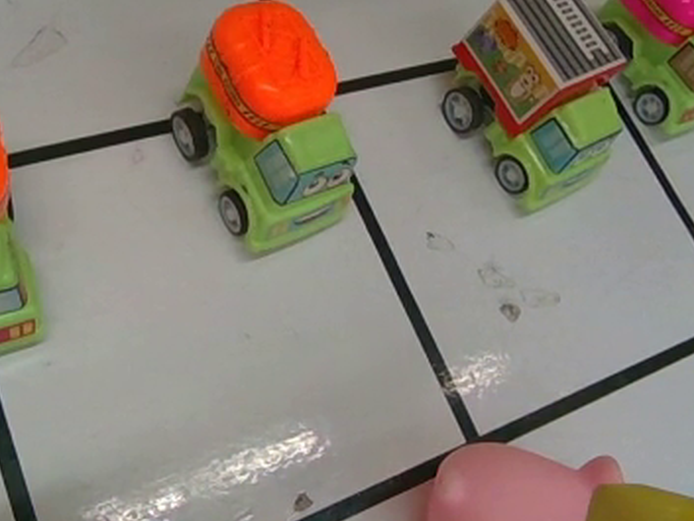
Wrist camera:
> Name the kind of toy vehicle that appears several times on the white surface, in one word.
Trucks
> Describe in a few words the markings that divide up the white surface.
Black grid lines
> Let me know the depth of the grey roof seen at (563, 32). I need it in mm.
200 millimeters
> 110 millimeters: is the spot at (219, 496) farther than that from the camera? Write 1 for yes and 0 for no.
1
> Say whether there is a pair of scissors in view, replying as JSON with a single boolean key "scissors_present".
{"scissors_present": false}
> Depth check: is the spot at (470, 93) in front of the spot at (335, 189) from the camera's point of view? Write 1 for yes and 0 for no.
0
